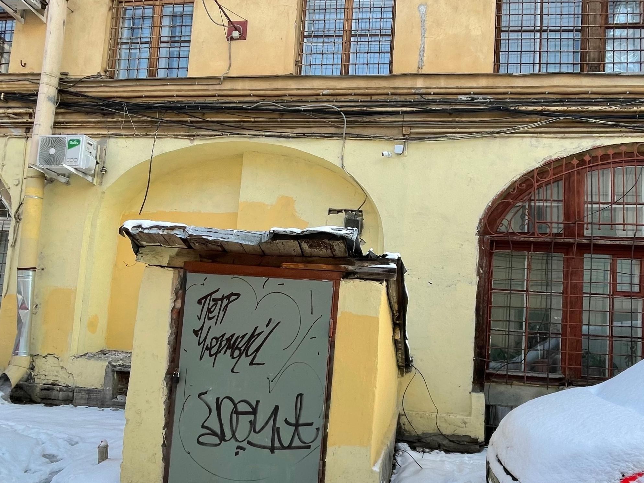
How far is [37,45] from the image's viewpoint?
9.93 metres

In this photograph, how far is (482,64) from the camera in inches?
314

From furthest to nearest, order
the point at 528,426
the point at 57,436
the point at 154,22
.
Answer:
the point at 154,22
the point at 57,436
the point at 528,426

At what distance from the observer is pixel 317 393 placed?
4.22m

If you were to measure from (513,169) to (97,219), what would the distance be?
6227 millimetres

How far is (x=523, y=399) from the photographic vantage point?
7110 mm

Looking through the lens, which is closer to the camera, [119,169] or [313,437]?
[313,437]

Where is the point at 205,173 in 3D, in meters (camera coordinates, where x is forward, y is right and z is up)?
(9.46, -1.80, 1.04)

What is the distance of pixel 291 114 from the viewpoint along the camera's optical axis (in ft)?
27.7

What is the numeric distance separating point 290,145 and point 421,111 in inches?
76.6

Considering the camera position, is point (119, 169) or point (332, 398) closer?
point (332, 398)

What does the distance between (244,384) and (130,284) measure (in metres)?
5.61

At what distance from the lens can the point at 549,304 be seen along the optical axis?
730 centimetres

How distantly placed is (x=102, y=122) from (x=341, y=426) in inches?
272

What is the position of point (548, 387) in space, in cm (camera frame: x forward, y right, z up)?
(706, 298, -192)

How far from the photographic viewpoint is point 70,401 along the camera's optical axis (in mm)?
8523

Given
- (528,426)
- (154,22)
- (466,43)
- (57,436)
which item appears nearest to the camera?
(528,426)

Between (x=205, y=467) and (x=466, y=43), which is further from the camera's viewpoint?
(x=466, y=43)

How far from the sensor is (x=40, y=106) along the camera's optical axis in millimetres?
9227

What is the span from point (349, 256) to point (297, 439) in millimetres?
1417

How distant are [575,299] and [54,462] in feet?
20.6

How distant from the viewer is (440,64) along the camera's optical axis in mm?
8123

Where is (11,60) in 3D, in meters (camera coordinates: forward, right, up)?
(10.00, -4.87, 2.81)
